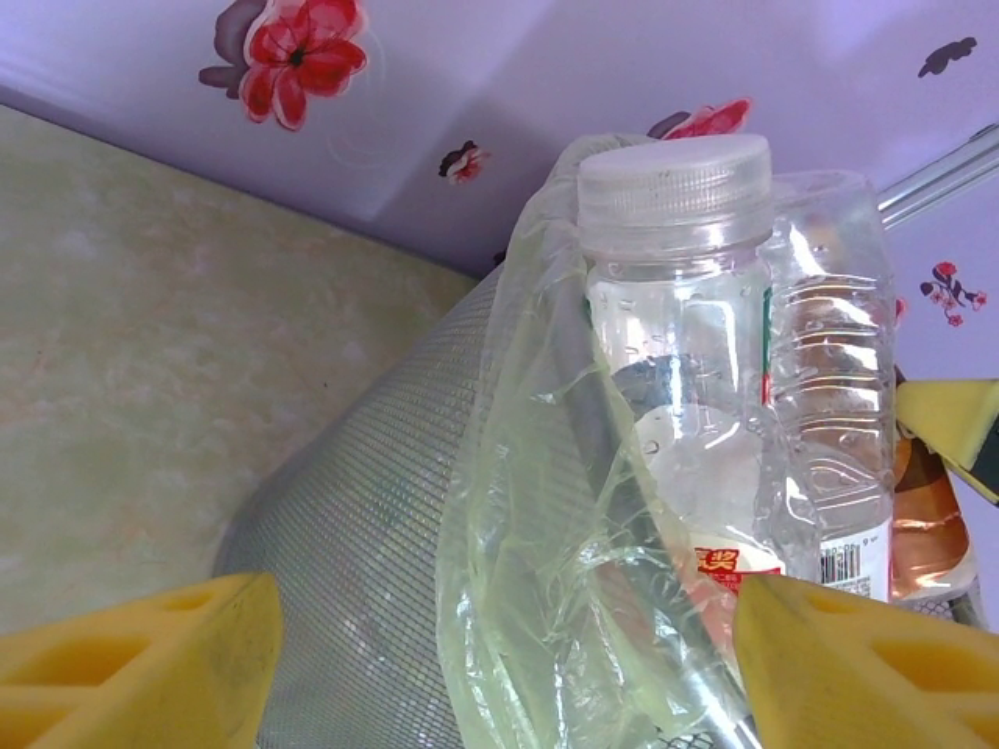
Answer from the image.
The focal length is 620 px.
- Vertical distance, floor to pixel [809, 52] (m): 0.331
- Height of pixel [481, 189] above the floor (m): 0.082
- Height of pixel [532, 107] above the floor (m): 0.168
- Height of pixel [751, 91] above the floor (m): 0.283
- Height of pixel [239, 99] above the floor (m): 0.062
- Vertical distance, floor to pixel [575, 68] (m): 0.211
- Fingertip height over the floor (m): 0.280
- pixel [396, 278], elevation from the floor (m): 0.000
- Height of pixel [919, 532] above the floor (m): 0.286
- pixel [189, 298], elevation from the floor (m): 0.000
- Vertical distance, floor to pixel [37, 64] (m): 0.024
